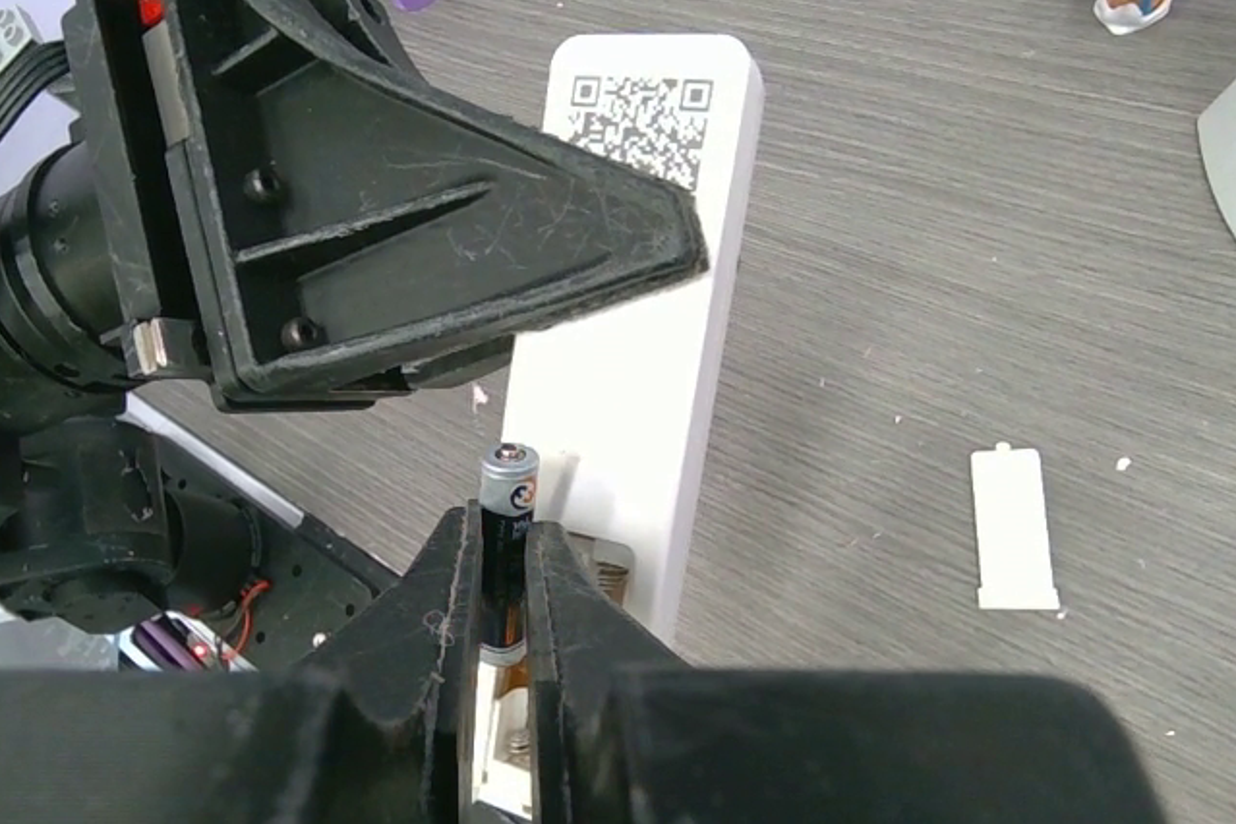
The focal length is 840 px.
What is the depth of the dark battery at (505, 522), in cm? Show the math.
Actual size ≈ 3.8 cm
Edges: (495, 663), (512, 444)
Size in the image = √((512 - 495)² + (663 - 444)²) = 220 px
Depth = focal length × actual size / size in the image = 840 × 3.8 / 220 = 14.5 cm
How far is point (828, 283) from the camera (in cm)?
37.4
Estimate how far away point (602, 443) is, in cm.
15.0
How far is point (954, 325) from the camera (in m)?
0.350
